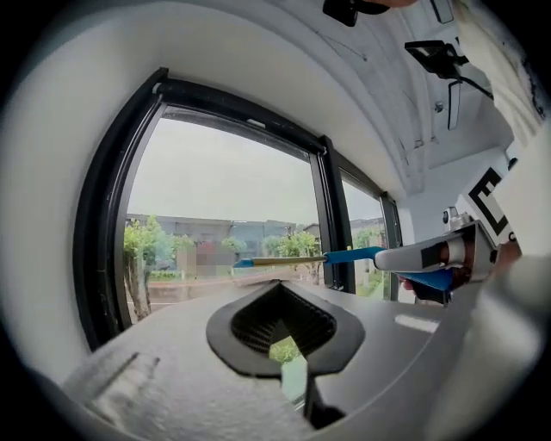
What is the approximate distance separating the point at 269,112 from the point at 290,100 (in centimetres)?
11.3

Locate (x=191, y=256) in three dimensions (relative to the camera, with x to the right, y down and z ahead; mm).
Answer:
(-253, 114, 335)

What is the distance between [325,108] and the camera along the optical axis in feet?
1.668

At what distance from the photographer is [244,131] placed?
52.2 cm

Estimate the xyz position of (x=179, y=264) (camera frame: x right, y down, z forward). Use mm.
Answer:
(-281, 135, 309)

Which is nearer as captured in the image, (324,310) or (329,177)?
(324,310)

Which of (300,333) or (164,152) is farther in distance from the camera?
(164,152)

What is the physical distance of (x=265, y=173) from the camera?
55.3 centimetres

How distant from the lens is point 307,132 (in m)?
0.672

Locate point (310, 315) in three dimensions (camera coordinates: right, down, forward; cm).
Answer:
(2.0, 6.1, 6.8)

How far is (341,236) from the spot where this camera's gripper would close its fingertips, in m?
0.556

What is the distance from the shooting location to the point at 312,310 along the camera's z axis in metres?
0.068

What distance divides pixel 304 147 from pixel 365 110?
0.400m

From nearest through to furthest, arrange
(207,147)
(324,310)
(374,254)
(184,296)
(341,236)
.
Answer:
(324,310), (374,254), (184,296), (207,147), (341,236)

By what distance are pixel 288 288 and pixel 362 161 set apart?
1.241m

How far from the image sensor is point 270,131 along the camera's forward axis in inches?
19.47

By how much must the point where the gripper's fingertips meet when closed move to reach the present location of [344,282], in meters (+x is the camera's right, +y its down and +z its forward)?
(0.311, 0.257, 0.429)

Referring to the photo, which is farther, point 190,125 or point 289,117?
point 289,117

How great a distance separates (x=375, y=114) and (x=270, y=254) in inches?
35.33

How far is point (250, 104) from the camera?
433mm

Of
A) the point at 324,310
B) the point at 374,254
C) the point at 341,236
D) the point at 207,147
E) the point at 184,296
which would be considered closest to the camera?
the point at 324,310

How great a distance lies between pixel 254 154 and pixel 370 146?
0.843 m

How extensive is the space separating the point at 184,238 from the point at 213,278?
0.493 ft

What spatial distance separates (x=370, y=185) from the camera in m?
1.330

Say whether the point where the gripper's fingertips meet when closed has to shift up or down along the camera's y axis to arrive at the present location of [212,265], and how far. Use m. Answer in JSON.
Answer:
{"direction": "down", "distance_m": 0.094}

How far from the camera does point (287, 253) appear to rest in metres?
0.528

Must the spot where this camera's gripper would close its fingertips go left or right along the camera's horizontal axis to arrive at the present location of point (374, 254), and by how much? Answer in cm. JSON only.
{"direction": "right", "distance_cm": 12.0}
